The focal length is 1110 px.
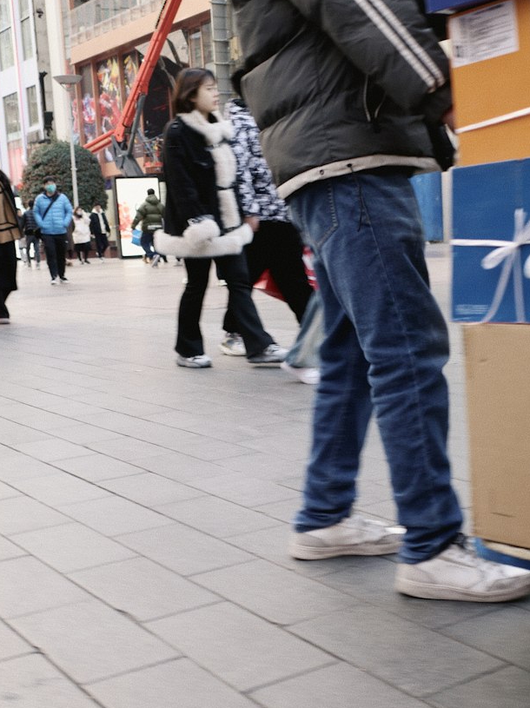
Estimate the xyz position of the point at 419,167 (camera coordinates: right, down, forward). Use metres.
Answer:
(0.38, -0.47, 2.76)

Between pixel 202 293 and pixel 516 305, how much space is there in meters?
5.22

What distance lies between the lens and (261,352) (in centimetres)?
728

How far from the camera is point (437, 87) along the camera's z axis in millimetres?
2445

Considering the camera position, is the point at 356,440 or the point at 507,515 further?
the point at 356,440

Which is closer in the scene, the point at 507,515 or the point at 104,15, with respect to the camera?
the point at 507,515

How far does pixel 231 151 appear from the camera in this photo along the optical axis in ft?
23.6

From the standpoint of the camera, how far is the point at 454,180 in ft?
7.41

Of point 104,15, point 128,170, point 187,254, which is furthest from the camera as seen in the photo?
point 104,15

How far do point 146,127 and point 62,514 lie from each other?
4142 centimetres

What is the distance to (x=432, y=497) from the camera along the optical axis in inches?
108

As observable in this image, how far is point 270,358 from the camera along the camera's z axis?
7.29m

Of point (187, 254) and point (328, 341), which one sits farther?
point (187, 254)

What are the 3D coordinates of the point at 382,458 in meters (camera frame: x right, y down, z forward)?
(0.47, 0.42, 4.41)

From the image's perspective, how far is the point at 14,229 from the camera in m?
12.0

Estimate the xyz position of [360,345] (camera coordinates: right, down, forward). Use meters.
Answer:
(0.25, -0.02, 2.93)

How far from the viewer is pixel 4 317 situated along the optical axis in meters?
11.8

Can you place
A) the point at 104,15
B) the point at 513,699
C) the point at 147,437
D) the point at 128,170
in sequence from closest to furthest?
the point at 513,699 → the point at 147,437 → the point at 128,170 → the point at 104,15

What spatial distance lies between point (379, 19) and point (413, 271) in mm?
612

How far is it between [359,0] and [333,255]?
2.03 ft

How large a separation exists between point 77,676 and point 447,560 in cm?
95

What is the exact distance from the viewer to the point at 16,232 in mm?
12016

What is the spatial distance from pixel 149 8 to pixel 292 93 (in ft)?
144
